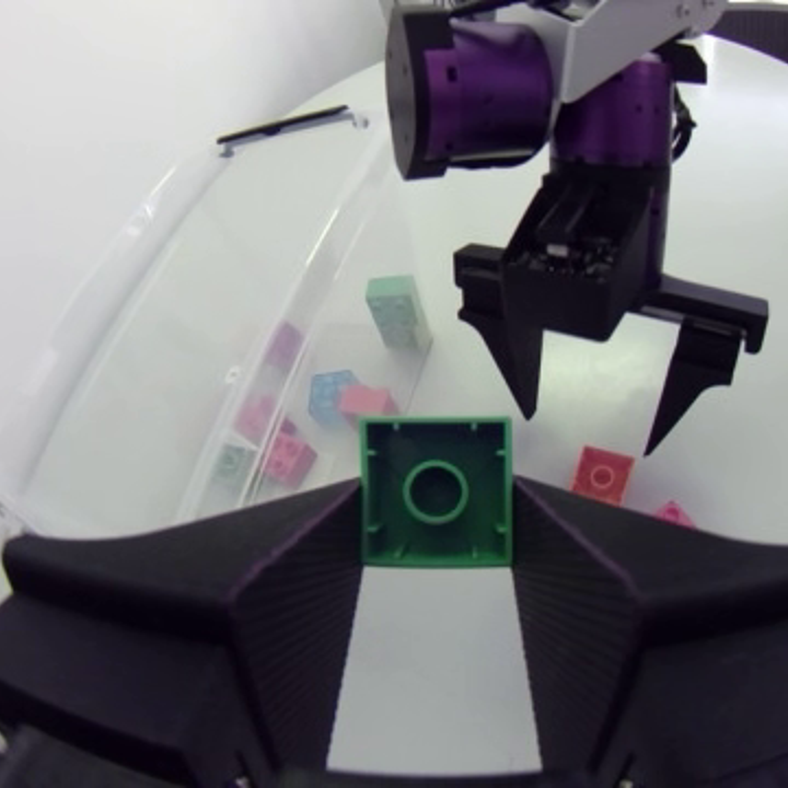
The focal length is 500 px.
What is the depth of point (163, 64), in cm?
56.4
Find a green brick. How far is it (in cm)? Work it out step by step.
Position in the image: (436, 491)
Edges: (435, 419), (435, 568)
Apparent size = 568 - 419 = 149 px
True size: about 3.2 cm
Distance from the camera = focal length * true size / apparent size = 500 * 3.2 / 149 = 10.7 cm
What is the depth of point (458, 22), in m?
0.15
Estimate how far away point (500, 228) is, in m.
0.44
